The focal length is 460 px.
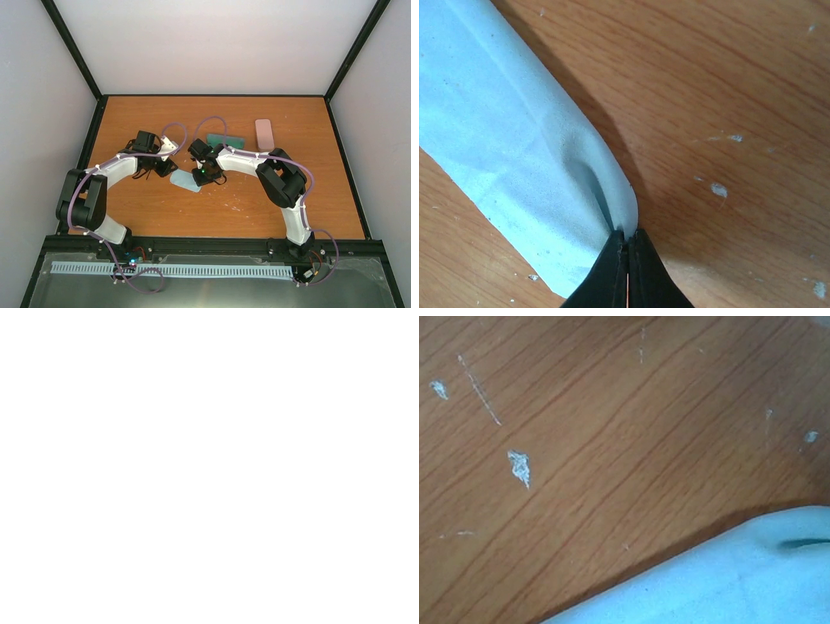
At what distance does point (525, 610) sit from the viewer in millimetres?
140

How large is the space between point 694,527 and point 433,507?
8.7cm

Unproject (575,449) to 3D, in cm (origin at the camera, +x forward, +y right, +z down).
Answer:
(16.0, -1.7, -0.7)

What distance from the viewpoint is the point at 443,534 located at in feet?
0.46

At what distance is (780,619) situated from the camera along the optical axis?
15.7 cm

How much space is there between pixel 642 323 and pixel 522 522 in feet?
0.29

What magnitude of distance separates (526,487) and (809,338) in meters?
0.13

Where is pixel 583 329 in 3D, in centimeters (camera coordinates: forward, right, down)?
(17.4, -1.5, -5.1)

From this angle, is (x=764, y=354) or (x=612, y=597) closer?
(x=612, y=597)

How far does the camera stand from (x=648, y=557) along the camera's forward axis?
0.506 feet

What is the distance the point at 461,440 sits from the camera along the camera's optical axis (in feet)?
0.50

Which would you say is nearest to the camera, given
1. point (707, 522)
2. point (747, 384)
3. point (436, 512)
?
point (436, 512)

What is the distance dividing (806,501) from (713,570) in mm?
46

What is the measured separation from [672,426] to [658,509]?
0.102 ft

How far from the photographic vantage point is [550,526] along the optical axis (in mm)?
150

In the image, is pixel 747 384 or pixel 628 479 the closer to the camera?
pixel 628 479

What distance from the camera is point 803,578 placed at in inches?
6.44

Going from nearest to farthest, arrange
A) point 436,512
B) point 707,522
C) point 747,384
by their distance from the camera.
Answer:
point 436,512 → point 707,522 → point 747,384

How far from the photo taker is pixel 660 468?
0.541 ft

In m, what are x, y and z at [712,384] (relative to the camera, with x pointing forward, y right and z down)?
(0.180, 0.032, -0.031)

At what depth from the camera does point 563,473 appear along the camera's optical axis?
0.16 metres

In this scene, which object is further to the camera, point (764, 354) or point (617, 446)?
point (764, 354)

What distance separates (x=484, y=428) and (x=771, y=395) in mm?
107
